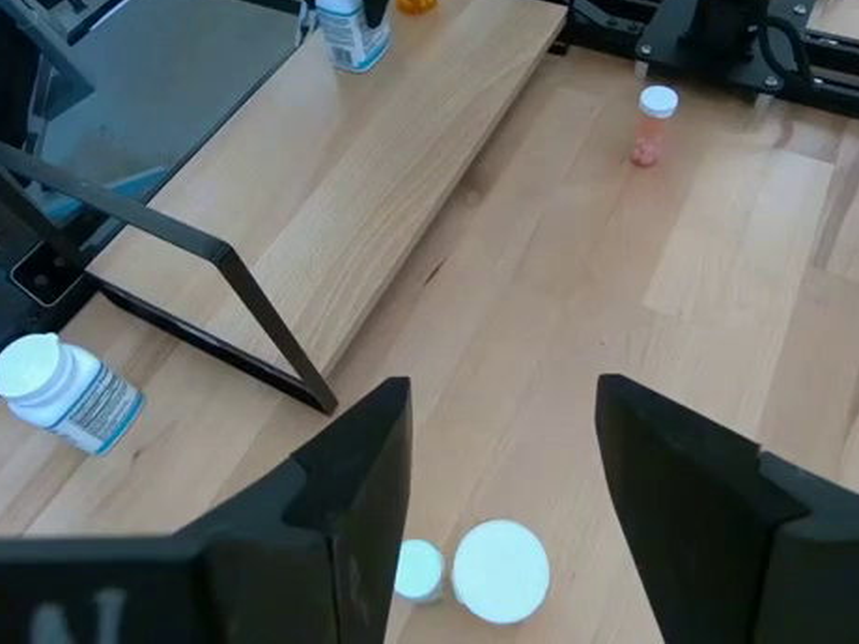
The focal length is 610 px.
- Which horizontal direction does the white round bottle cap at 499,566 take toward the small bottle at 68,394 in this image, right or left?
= left
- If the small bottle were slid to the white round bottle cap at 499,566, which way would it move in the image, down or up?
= down
